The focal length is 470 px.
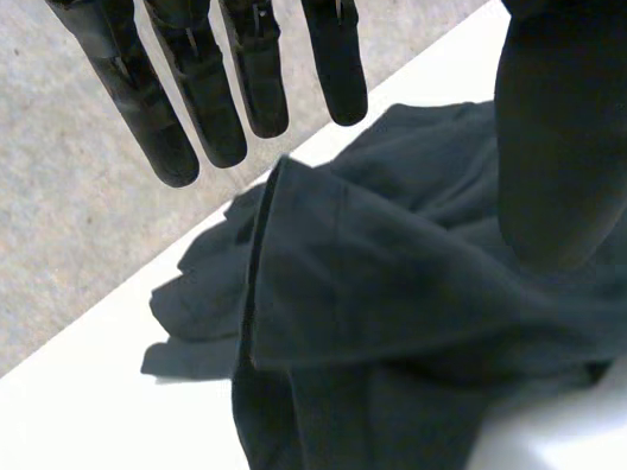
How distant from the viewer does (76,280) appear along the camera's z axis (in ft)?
2.21

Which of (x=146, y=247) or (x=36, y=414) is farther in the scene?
(x=146, y=247)

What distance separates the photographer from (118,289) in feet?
2.26

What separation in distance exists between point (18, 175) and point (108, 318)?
22.2 centimetres

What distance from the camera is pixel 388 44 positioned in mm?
819

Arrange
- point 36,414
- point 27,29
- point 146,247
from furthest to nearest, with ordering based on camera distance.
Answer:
point 146,247, point 27,29, point 36,414

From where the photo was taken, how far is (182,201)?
2.347 feet

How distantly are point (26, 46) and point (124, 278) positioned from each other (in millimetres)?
329

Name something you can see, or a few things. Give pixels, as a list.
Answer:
- rumpled cloth [401, 332]

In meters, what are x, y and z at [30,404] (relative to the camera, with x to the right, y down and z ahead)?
(-0.311, 0.186, 0.522)

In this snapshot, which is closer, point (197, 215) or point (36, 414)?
point (36, 414)

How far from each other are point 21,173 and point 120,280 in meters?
0.19

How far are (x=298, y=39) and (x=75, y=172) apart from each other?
391mm

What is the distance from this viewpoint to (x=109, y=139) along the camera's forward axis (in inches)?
25.77

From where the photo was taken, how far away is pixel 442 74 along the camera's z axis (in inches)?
26.17

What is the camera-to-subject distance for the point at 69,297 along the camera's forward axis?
26.46 inches

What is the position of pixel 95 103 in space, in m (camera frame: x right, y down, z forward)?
(-0.295, -0.178, 0.639)

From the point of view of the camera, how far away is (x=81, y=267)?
671mm
